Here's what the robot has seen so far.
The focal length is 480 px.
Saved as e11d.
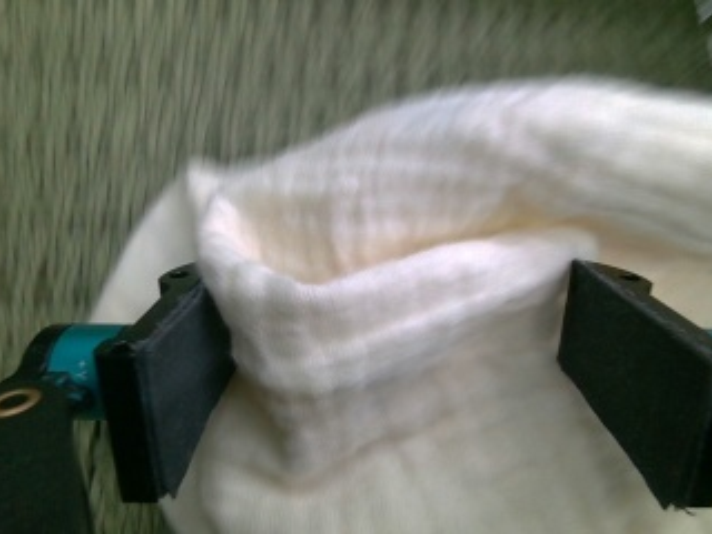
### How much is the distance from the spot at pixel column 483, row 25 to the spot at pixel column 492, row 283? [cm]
10.5

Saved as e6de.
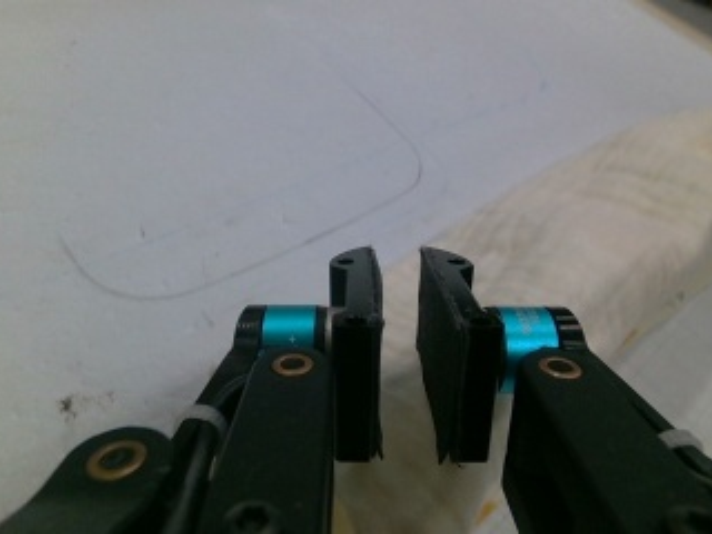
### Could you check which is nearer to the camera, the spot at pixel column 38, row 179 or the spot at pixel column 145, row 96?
spot at pixel column 38, row 179

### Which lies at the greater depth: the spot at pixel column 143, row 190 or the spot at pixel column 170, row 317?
spot at pixel column 143, row 190

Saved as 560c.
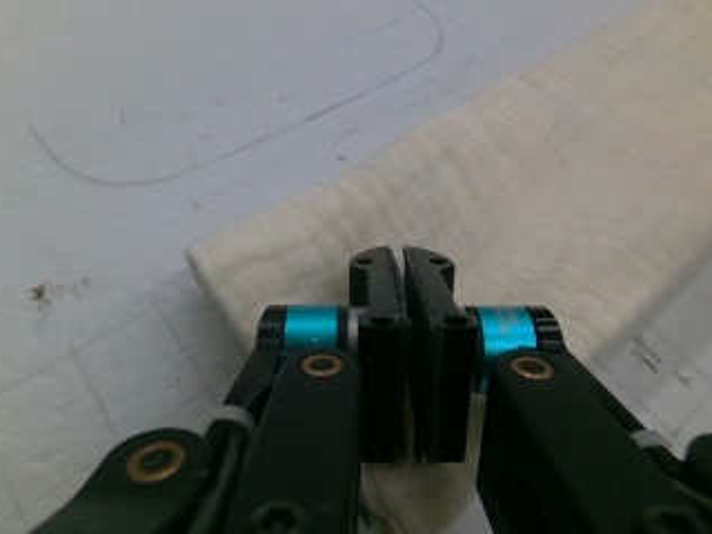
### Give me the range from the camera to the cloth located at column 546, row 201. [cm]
13.8

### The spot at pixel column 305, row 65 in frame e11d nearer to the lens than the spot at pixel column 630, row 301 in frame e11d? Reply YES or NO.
NO

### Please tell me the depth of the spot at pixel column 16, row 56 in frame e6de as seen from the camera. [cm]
19.5

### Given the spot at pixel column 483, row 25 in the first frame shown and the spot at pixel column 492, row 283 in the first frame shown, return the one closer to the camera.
spot at pixel column 492, row 283 in the first frame shown

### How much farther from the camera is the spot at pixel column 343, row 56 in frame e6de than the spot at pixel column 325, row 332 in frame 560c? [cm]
17.2

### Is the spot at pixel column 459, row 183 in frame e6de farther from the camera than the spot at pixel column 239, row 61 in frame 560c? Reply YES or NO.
YES

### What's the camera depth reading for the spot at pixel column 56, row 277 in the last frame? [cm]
11.5

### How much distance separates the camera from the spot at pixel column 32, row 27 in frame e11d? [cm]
15.2

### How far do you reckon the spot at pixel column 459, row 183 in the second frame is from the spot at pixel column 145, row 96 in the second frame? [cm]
13.8

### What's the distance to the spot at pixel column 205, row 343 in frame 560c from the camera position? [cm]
11.1

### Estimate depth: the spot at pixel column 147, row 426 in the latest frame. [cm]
10.0

